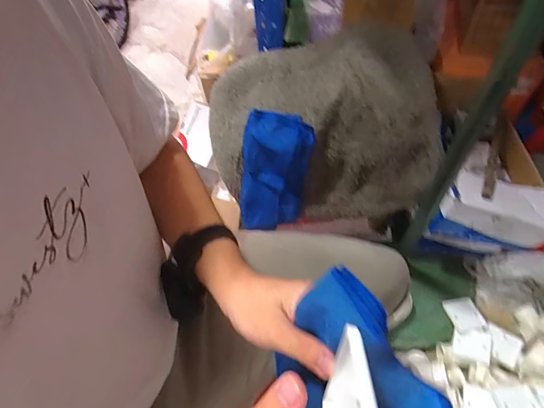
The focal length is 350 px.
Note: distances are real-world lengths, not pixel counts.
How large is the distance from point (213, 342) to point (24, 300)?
8.85 inches

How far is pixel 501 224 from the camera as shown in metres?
0.819

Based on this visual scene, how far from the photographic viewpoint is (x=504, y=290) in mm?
960

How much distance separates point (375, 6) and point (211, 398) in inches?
36.73

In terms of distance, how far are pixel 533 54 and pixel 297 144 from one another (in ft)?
2.031

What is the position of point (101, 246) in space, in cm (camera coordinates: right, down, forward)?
(-14.3, 3.6, 29.7)

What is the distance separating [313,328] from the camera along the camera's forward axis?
29.4cm

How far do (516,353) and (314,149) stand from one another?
27.67 inches

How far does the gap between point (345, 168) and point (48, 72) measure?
2.343ft

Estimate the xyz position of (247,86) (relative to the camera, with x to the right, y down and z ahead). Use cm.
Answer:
(-5.9, -28.5, 86.1)

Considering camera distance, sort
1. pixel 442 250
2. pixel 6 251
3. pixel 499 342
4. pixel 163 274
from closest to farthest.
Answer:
pixel 6 251 → pixel 163 274 → pixel 499 342 → pixel 442 250

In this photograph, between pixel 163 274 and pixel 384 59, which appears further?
pixel 384 59

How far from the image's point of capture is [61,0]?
227 mm

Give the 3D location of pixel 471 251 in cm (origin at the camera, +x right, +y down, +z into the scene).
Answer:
(58.0, 13.9, 102.8)

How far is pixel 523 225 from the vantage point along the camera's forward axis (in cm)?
80.3

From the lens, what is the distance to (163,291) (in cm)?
39.3

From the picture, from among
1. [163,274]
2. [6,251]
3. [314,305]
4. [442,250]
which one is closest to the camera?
[6,251]

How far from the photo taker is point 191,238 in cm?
36.6

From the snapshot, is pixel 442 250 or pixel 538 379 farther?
pixel 442 250

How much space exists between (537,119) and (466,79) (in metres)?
0.290

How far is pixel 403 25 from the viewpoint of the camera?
0.897m

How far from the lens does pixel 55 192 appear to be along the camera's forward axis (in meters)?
0.245

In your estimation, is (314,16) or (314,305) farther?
(314,16)
